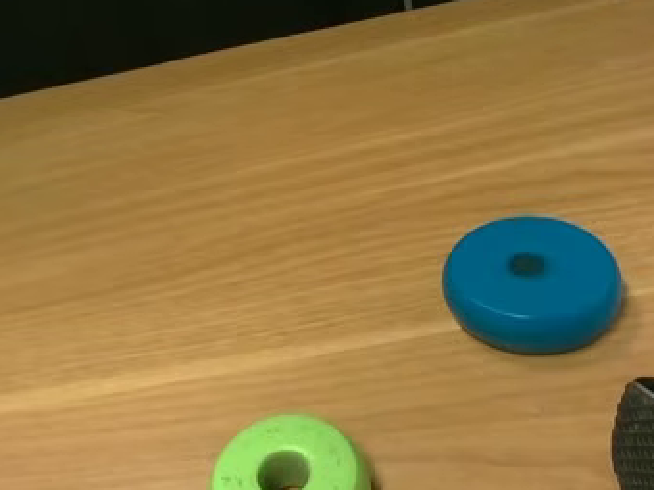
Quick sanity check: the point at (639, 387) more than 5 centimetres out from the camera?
Yes
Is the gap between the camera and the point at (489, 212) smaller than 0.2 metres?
No
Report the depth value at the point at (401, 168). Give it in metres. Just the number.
0.413
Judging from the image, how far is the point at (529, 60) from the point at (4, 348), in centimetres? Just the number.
35.7
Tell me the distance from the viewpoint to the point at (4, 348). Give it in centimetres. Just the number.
34.3
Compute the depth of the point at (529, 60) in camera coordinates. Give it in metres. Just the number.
0.489
